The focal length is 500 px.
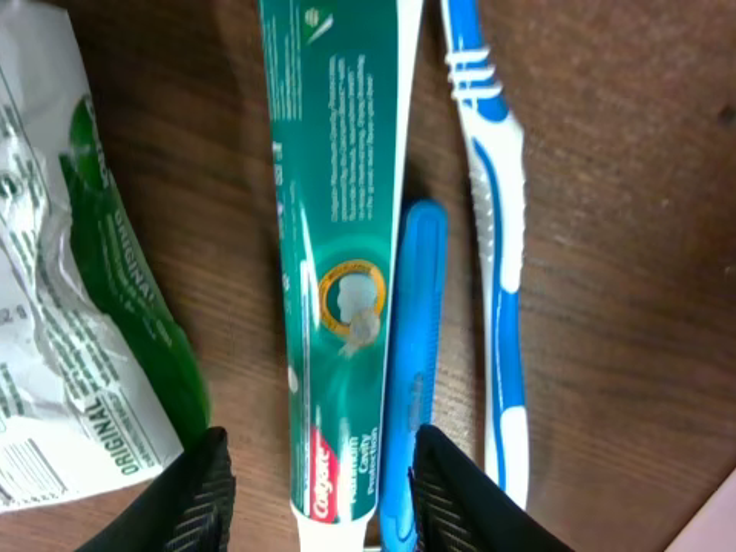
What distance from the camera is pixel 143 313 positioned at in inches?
3.62

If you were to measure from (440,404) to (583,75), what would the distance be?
85mm

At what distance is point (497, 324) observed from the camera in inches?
4.58

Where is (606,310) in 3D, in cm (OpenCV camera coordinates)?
(6.0, 0.9, 13.1)

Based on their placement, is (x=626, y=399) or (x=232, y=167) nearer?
(x=232, y=167)

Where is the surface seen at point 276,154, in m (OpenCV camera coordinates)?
(-0.017, -0.023, 0.094)

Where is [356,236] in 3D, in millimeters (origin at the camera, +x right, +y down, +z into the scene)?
(-2, -7, 96)

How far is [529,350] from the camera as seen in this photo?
132mm

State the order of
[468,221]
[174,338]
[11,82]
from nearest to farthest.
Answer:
[11,82]
[174,338]
[468,221]

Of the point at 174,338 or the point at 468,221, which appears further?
the point at 468,221

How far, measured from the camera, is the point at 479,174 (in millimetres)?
104

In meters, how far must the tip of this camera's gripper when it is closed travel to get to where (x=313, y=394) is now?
0.013

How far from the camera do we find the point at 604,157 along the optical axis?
0.117 m

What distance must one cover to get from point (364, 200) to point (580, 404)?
0.089 m

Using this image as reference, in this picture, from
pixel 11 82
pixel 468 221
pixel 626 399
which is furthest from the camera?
pixel 626 399

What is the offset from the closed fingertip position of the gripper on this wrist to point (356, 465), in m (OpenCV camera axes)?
(0.006, 0.008, 0.016)

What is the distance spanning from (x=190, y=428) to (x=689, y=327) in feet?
0.417

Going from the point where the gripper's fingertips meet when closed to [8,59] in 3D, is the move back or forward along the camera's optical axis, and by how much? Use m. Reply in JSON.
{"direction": "back", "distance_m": 0.028}

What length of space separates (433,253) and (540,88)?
0.043 meters

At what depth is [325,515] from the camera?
0.113 metres

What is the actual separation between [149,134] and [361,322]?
0.193ft

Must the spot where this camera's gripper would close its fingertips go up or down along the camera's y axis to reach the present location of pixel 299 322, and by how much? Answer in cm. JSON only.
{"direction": "up", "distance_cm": 2.5}

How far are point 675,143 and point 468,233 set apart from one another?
0.051m

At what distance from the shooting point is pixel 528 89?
109 millimetres

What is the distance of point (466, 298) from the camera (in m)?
0.124

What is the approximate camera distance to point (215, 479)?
0.081m
